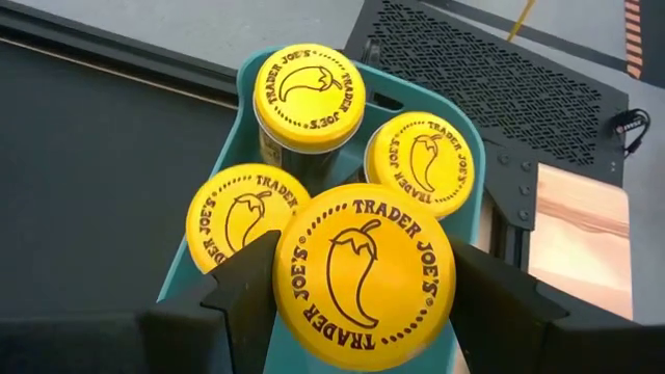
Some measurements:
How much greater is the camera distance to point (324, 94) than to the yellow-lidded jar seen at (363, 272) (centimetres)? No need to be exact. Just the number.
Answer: 6
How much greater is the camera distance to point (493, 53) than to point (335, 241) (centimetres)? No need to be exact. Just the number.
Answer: 59
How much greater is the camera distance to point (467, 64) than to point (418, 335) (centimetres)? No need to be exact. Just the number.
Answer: 57
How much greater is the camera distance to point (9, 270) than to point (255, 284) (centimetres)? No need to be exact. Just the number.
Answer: 13
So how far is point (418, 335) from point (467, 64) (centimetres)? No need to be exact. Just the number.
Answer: 68
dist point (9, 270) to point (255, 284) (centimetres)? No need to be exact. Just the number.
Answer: 23
